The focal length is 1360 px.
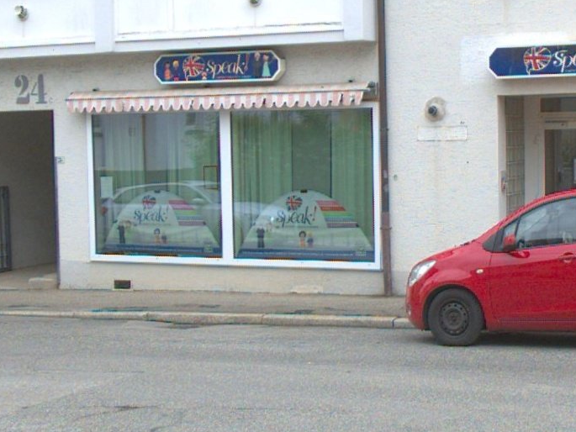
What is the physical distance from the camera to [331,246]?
61.3ft

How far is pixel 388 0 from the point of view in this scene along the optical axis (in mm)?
17936

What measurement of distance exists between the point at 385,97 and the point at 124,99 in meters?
4.08

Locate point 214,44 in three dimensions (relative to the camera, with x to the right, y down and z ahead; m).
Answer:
(-1.01, -2.26, 18.90)

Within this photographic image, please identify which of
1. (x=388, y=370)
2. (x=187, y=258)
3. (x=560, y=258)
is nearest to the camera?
(x=388, y=370)

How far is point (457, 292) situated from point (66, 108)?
8.72 m

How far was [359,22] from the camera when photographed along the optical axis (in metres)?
17.7

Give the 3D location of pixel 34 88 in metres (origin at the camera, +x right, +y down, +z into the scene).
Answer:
(-3.83, -1.84, 20.83)

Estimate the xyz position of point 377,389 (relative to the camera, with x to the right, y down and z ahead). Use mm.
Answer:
(749, 1382, 11313)

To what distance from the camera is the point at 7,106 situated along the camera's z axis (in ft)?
69.1

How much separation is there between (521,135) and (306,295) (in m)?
3.61

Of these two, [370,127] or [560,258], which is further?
[370,127]

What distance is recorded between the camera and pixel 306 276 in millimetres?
18816

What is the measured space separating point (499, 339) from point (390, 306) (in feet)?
9.68

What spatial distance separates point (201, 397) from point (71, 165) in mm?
9895

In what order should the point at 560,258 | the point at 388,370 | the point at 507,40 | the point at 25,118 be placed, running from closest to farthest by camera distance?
the point at 388,370 < the point at 560,258 < the point at 507,40 < the point at 25,118

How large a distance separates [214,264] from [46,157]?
629 centimetres

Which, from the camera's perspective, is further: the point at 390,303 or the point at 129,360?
the point at 390,303

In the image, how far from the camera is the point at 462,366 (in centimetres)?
1240

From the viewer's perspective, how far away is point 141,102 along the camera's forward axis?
19.6m

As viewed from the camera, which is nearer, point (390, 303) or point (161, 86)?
point (390, 303)

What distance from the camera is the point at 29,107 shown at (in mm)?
20881

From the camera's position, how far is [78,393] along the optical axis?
12.0 metres
